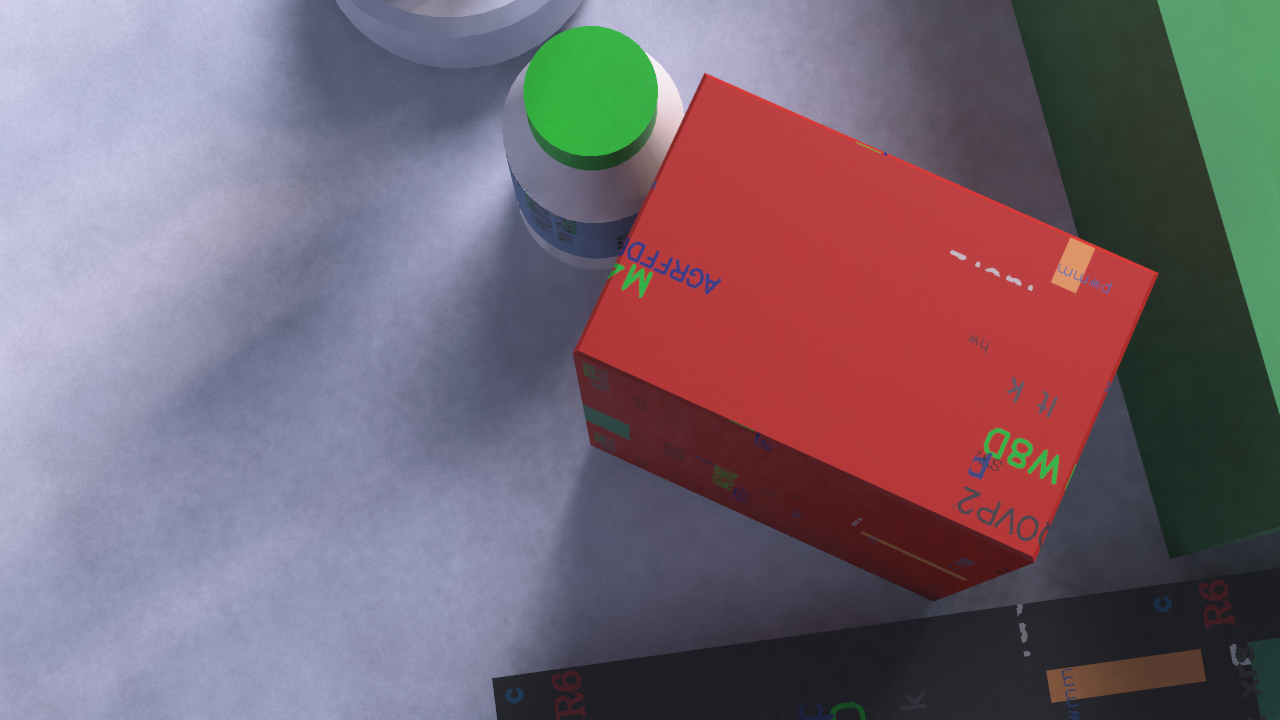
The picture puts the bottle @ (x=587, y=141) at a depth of 486 millimetres.
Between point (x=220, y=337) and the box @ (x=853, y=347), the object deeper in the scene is point (x=220, y=337).
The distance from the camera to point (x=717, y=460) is 482 millimetres.
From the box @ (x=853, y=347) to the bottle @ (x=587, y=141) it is 94 millimetres.
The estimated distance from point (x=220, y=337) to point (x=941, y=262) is 225 millimetres.
